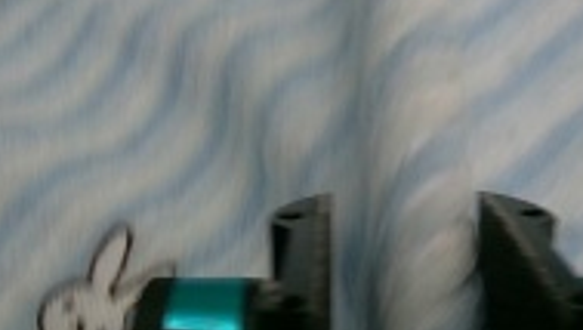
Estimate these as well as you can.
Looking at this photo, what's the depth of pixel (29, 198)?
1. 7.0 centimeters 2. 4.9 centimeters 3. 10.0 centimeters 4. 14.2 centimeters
4

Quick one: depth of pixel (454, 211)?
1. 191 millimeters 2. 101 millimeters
2

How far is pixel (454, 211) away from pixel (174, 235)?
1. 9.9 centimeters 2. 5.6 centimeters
2

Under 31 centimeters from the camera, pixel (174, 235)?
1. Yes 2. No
1

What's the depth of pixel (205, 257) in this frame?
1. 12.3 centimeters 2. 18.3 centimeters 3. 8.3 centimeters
1

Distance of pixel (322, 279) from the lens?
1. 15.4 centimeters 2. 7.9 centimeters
2

